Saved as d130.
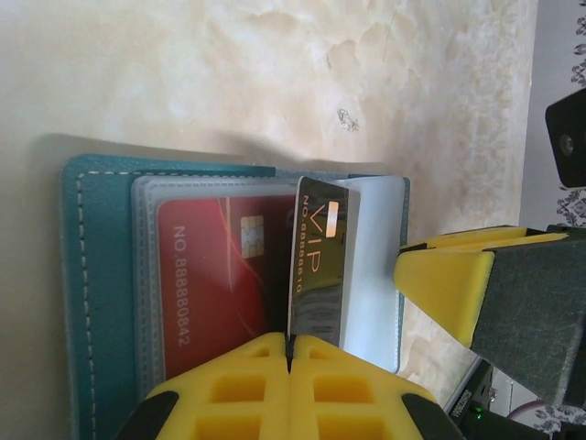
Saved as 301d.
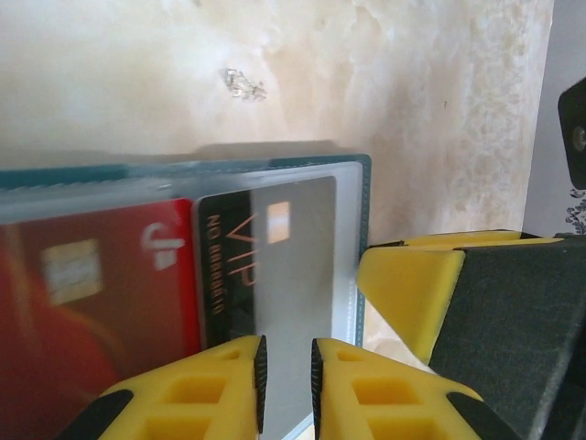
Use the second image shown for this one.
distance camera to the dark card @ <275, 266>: 11.9 cm.
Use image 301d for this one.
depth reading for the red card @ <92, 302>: 7.7 cm.
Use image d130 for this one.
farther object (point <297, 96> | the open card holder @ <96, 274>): Point <297, 96>.
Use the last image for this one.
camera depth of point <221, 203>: 9.9 cm.
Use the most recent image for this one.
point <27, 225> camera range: 6.7 cm.
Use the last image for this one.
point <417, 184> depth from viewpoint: 19.6 cm.
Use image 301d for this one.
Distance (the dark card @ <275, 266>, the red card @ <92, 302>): 5.7 cm.
